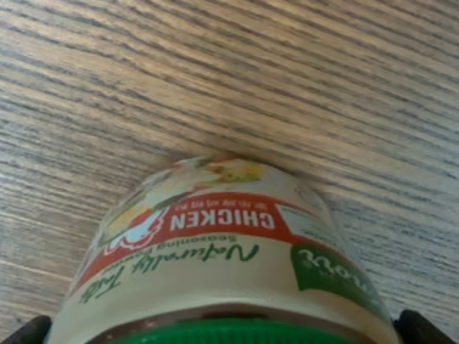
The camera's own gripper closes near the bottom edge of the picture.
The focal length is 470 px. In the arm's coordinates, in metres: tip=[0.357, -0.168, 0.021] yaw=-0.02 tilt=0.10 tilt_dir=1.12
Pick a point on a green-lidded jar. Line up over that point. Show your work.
Green-lidded jar: pixel (223, 333)
Spot straight below the gripper: (220, 249)
Offset right in the picture ~ 0.000 m
Offset up in the picture ~ 0.024 m (measured parallel to the ground, though from here the point appears below the landing spot)
Picture right, in the arm's axes = (cos(yaw), sin(yaw)) = (cos(-0.02), sin(-0.02)) = (1.000, -0.020)
Picture up, in the arm's axes = (-sin(yaw), cos(yaw)) = (0.020, 1.000)
Move = offset right * picture right + offset up * picture up = 0.000 * (1.000, -0.020) + 0.024 * (0.020, 1.000) = (0.000, 0.024) m
Target = tip + move = (0.357, -0.168) + (0.000, 0.024) = (0.357, -0.144) m
Length of the move = sqrt(0.000**2 + 0.024**2) = 0.024 m
Lined up to begin with (within 0.02 m)? 0.024 >= 0.02, so no
